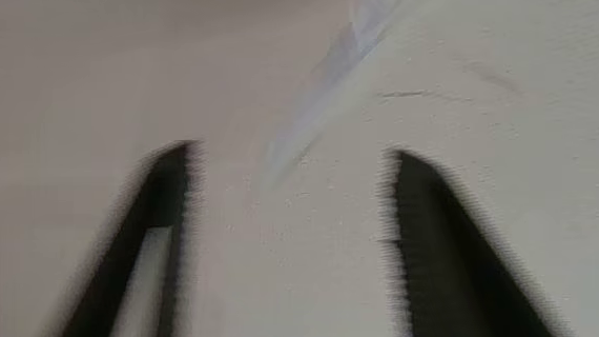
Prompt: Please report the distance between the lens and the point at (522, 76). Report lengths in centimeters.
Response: Roughly 21.1 cm from the viewpoint.

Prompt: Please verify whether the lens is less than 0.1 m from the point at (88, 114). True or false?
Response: false

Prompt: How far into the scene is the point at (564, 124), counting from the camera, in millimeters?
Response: It's 215 mm away.

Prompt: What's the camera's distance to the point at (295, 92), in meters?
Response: Estimated at 0.247 m.

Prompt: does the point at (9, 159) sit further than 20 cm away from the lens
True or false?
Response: true

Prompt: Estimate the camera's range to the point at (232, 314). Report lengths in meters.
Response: About 0.343 m.

